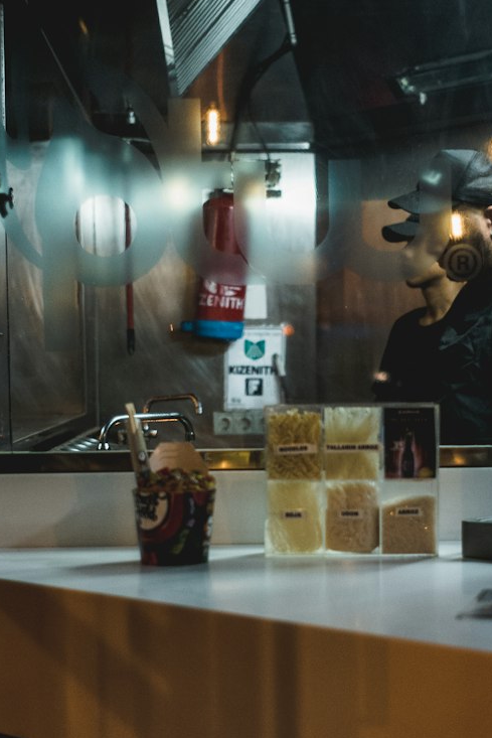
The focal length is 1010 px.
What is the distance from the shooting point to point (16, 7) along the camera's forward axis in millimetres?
2172

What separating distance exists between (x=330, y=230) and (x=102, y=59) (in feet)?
2.14

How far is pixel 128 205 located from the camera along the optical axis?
89.6 inches

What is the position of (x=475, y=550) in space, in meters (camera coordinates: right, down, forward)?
(0.33, 0.26, 1.43)

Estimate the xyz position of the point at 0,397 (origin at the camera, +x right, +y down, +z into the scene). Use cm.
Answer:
(-50, 6, 205)

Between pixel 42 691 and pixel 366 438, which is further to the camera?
pixel 366 438

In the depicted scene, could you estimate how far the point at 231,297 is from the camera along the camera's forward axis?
90.9 inches

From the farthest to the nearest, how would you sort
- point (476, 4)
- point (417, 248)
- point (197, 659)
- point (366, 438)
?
point (476, 4)
point (417, 248)
point (366, 438)
point (197, 659)

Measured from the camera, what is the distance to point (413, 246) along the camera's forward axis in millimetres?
2059

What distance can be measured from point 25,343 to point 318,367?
67 centimetres

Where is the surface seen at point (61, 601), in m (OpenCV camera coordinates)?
(-0.22, 0.28, 1.21)

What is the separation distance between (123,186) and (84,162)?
103 mm

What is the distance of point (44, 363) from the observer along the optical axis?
2439mm

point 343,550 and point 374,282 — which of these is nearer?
point 343,550

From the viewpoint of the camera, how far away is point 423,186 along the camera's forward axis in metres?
2.06

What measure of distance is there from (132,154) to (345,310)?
2.05 ft

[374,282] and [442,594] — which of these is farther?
[374,282]

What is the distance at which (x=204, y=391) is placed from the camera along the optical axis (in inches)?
93.9

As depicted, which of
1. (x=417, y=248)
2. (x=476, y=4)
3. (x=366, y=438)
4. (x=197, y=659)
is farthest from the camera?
(x=476, y=4)

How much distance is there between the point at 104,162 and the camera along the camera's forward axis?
7.97 ft

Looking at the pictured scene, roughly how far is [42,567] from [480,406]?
0.80 meters

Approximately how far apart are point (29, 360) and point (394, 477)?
117cm

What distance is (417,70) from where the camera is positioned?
263cm
